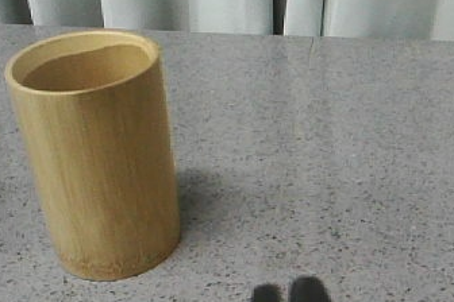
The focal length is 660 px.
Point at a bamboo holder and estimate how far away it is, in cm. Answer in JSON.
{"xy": [100, 173], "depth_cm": 35.5}
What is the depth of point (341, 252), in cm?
41.9
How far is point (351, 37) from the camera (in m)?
0.704
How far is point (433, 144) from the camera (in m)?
0.524
